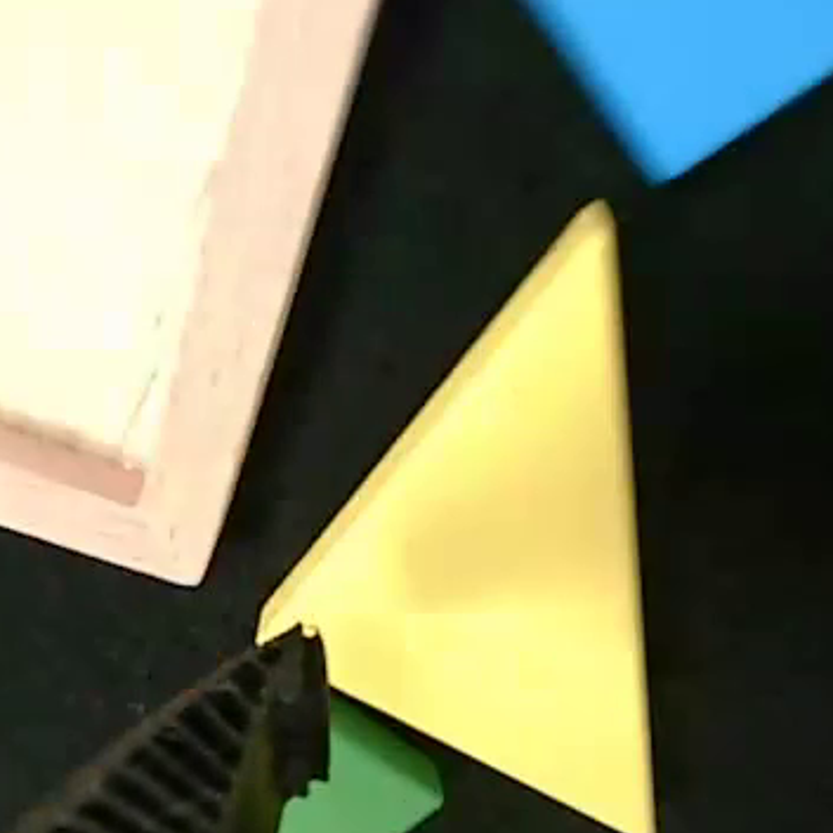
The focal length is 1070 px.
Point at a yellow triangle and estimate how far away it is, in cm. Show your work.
Location: (515, 586)
Endpoints: (316, 542), (636, 522)
Apparent size = sqrt((636 - 316)**2 + (542 - 522)**2) = 321 px
True size ~ 4.2 cm
Distance from the camera = focal length * true size / apparent size = 1070 * 4.2 / 321 = 14.0 cm
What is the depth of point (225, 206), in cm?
11.5
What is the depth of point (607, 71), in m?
0.103
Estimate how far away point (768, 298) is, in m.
0.121
